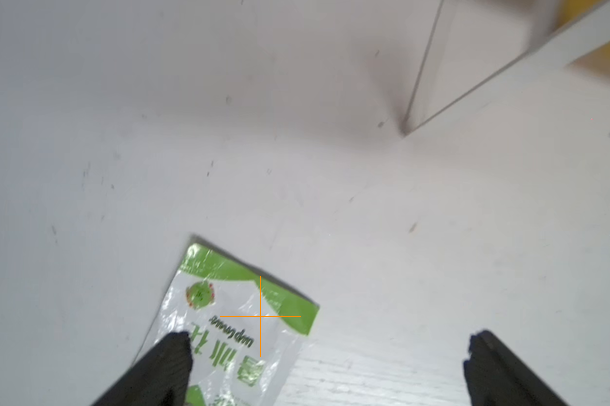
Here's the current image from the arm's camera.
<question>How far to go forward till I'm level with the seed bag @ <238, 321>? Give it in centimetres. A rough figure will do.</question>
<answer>roughly 10 centimeters</answer>
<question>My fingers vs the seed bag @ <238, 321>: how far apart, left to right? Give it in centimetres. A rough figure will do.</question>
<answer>left by 7 centimeters</answer>
